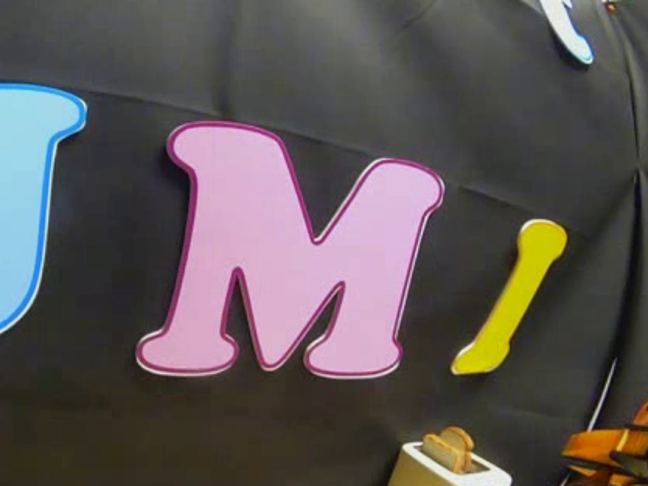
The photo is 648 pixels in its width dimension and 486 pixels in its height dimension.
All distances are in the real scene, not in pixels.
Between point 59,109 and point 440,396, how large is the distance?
71.5 cm

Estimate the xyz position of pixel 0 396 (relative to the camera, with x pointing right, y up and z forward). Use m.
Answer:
(-0.345, -0.196, 0.437)

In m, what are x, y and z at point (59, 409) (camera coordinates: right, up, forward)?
(-0.289, -0.219, 0.478)

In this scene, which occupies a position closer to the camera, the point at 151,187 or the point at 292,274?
the point at 151,187

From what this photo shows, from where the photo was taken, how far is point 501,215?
0.758 m

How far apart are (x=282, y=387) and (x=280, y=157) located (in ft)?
1.058

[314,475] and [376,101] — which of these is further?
[314,475]

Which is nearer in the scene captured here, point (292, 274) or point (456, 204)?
point (292, 274)

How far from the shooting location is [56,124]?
431mm

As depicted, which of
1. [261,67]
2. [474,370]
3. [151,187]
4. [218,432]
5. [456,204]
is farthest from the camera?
[474,370]

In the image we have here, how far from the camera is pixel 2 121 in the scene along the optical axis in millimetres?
401

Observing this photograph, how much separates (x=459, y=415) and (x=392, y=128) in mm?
540

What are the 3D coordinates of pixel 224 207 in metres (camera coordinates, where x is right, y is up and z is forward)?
(-0.106, 0.043, 0.528)

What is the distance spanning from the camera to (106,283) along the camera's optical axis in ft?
1.584

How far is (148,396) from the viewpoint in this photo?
0.532 m

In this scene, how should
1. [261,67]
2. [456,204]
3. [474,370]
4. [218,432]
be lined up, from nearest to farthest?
1. [261,67]
2. [218,432]
3. [456,204]
4. [474,370]

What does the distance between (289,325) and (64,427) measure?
1.004 feet

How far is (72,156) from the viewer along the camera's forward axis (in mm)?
446

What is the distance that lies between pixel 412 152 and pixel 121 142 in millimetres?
371

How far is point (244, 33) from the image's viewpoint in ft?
1.745

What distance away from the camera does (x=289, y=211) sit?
0.566 meters

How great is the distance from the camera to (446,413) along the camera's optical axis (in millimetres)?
801

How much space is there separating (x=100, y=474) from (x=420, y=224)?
557 mm
